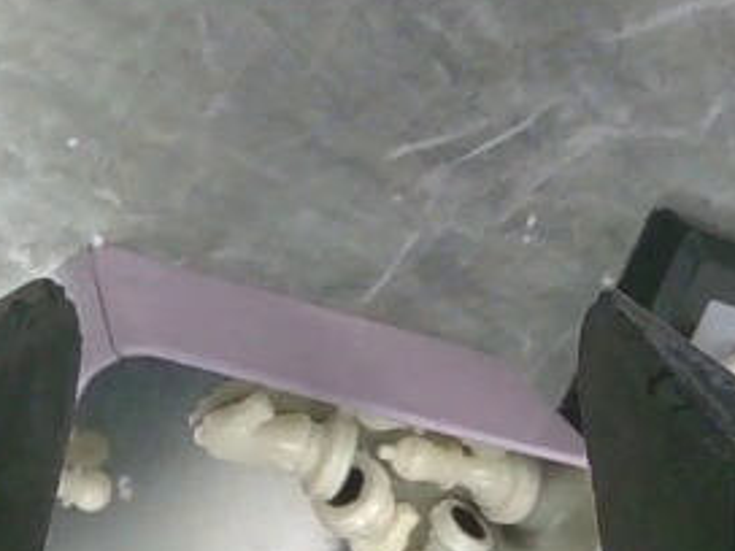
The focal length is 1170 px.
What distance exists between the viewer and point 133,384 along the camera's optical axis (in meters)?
0.25

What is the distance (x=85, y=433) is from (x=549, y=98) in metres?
0.12

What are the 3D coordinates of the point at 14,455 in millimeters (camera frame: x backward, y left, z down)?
(-125, 37, 19)

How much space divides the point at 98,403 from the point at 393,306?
67mm

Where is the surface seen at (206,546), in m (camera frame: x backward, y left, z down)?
(-0.269, 0.036, 0.060)

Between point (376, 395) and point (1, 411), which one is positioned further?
point (376, 395)

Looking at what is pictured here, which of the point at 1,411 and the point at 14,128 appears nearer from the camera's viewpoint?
the point at 1,411

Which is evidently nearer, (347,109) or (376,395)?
(376,395)

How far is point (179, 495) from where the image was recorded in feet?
0.86

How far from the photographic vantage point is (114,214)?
0.780 ft

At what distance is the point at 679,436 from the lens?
102mm

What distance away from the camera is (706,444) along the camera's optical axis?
0.312 feet

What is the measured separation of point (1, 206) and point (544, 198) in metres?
0.12

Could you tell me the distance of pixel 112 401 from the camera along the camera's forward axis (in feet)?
0.82

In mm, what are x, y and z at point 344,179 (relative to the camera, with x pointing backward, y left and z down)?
(-250, 5, -21)

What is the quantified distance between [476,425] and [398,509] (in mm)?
55

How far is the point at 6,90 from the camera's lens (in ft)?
0.73

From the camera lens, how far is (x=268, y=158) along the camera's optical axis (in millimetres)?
243

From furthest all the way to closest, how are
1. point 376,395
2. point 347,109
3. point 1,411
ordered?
point 347,109
point 376,395
point 1,411

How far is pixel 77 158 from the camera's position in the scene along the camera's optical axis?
23.1 centimetres

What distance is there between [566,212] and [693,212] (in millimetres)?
34

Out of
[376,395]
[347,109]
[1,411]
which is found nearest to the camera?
[1,411]

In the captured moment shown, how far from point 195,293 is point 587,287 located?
98 millimetres
